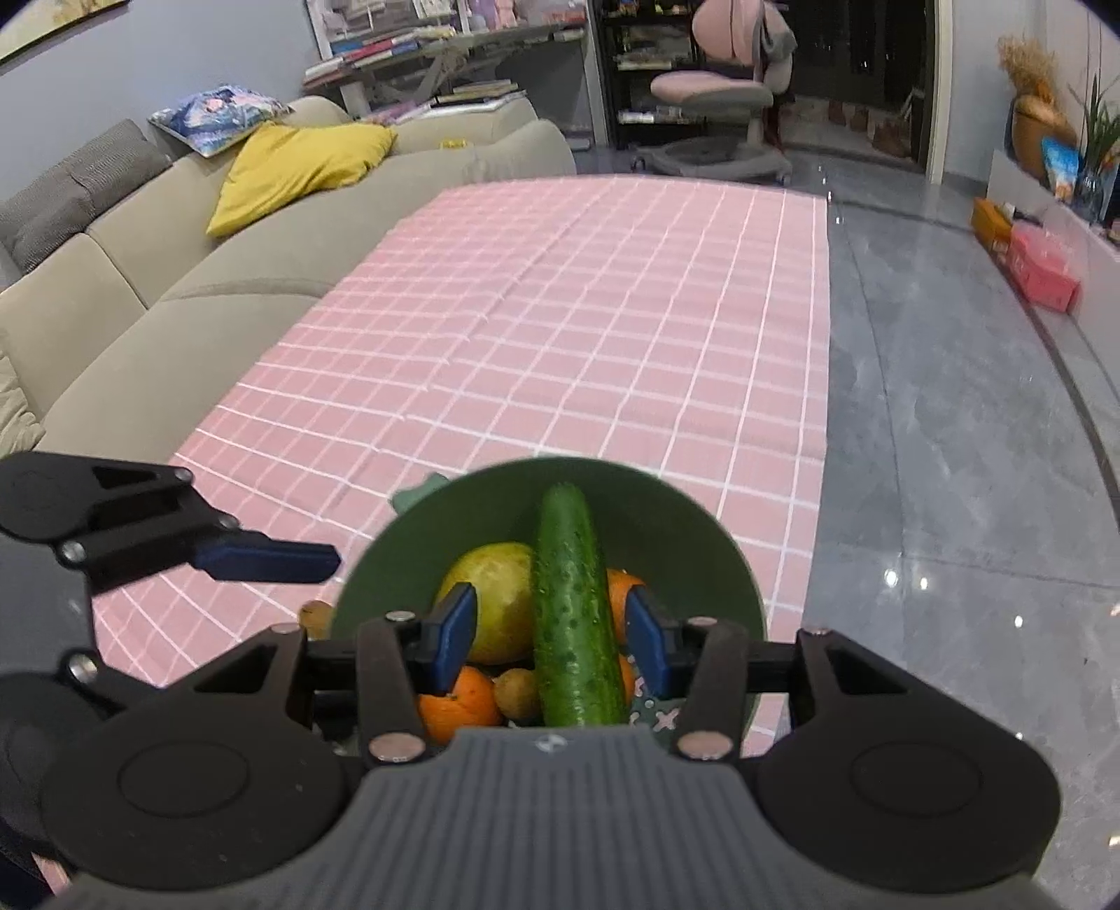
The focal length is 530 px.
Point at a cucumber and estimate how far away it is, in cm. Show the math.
Location: (575, 617)
Edge pixels: (533, 612), (609, 601)
Size in pixels = √((609 − 533)² + (612 − 601)²) = 77 px
Real size ≈ 3.4 cm
Depth = focal length × real size / size in pixels = 530 × 3.4 / 77 = 23.4 cm
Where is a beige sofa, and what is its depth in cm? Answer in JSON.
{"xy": [141, 281], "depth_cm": 92.1}
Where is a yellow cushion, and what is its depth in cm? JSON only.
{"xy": [302, 169], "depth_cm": 103.9}
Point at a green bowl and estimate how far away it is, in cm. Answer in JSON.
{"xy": [666, 512], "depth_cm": 25.5}
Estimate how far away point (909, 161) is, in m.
2.00
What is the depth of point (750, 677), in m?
0.09
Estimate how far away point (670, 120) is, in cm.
203.4
